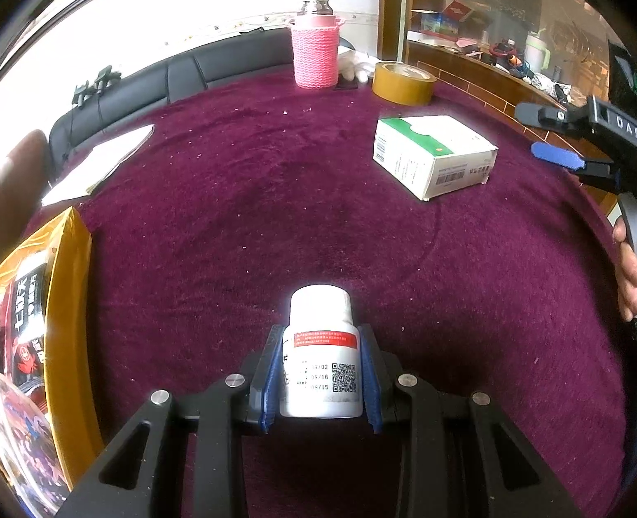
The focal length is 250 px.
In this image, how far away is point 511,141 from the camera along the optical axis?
28.9 centimetres

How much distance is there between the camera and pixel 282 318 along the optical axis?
13.4cm

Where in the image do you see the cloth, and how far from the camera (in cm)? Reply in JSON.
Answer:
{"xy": [276, 204], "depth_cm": 18.8}

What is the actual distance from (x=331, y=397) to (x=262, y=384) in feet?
0.074

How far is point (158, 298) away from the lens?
141mm

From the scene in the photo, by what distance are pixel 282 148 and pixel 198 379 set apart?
219mm

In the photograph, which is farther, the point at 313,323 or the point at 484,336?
the point at 484,336

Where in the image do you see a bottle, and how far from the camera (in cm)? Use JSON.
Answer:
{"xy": [322, 356], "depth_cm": 8.2}

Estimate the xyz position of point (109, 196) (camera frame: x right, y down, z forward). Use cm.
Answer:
(-24.8, -7.7, 21.8)

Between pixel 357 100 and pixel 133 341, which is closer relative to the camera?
pixel 133 341

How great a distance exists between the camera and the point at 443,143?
17.4 cm

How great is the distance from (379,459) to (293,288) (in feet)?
0.340

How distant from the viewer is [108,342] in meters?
0.119

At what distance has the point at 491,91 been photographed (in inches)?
26.30

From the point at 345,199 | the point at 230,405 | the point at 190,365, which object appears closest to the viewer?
the point at 230,405

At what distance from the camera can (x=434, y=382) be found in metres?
0.109

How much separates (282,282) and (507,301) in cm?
15.0

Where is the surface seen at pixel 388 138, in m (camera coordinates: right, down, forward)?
(0.059, -0.103, 0.192)

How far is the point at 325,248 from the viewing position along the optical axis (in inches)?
6.37
